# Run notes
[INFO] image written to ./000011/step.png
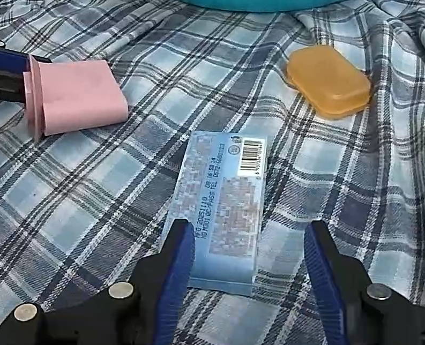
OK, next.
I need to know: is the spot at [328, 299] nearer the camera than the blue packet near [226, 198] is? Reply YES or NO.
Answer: YES
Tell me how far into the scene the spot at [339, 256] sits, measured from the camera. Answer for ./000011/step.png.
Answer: 9.6 cm
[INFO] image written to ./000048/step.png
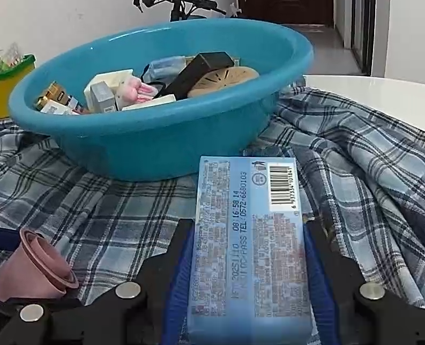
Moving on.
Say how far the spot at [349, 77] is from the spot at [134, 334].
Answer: 51.7 cm
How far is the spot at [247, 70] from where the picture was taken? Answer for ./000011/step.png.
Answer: 23.6 cm
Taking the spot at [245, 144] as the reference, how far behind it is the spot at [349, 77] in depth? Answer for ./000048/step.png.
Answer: 16.3 cm
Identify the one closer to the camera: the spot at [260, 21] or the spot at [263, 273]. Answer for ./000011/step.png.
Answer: the spot at [263, 273]
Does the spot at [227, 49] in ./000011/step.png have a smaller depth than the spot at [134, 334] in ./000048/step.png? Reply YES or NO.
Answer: NO
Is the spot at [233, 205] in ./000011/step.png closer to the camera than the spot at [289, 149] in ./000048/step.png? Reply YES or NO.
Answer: YES
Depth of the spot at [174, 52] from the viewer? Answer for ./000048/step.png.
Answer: 48.8 cm
